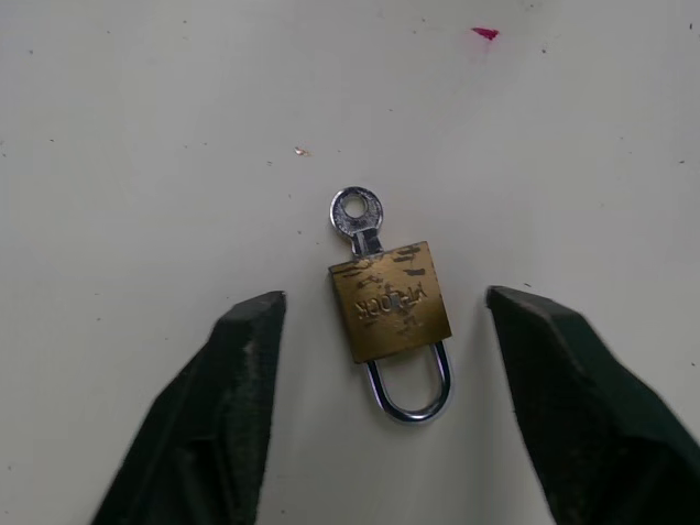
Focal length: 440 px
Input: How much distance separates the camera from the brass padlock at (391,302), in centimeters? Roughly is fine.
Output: 10 centimeters.
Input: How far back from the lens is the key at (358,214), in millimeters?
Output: 111 millimeters.
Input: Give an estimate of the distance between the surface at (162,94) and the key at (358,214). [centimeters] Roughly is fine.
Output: 6 centimeters.
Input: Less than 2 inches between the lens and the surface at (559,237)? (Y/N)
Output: N.
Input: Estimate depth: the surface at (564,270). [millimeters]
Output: 116 millimeters.
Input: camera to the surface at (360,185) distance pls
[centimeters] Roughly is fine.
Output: 11 centimeters.
